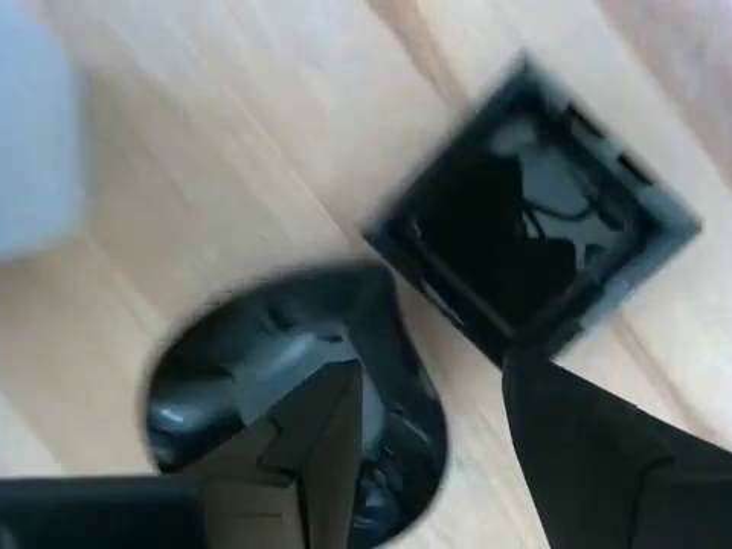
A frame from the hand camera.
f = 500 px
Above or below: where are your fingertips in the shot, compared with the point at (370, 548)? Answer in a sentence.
The fingertips appear above the point at (370, 548) in the shot.

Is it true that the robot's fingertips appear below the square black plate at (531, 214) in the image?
Yes.

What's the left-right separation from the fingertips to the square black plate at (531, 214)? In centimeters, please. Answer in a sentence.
With respect to the gripper tips, the lateral displacement of the square black plate at (531, 214) is 3 centimeters right.

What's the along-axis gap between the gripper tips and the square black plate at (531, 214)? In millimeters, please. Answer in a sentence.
The axial distance from the jaws to the square black plate at (531, 214) is 37 millimeters.

